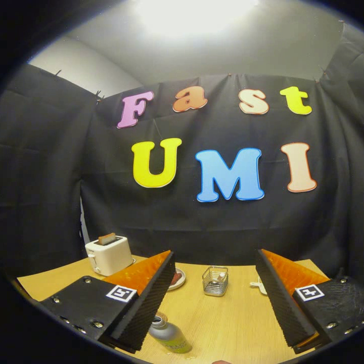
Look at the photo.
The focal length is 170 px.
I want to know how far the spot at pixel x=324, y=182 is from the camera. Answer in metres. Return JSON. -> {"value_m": 0.595}
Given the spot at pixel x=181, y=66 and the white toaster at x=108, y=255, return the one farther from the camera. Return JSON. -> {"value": "spot at pixel x=181, y=66"}
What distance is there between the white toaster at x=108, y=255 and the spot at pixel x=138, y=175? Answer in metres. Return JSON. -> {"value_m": 0.522}
